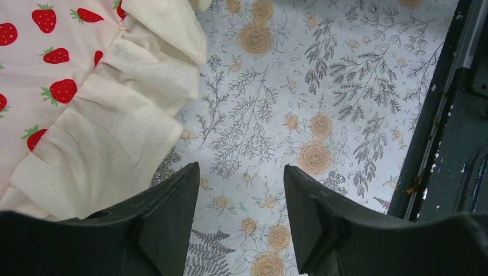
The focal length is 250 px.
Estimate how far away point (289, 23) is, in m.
0.327
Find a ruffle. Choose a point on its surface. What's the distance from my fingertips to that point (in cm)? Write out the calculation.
Where the fingertips would meet: pixel (241, 172), depth ≈ 14.9 cm
Ruffle: pixel (90, 164), depth ≈ 15.8 cm
Forward = object depth - fingertip depth = 15.8 - 14.9 = 0.9 cm
Right of the fingertips ≈ -9.8 cm
Down from the fingertips ≈ -0.4 cm
Distance = √(forward² + right² + down²) = √(0.9² + (-9.8)² + (-0.4)²) = 9.8 cm
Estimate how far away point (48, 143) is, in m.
0.146
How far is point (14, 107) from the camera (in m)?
0.143
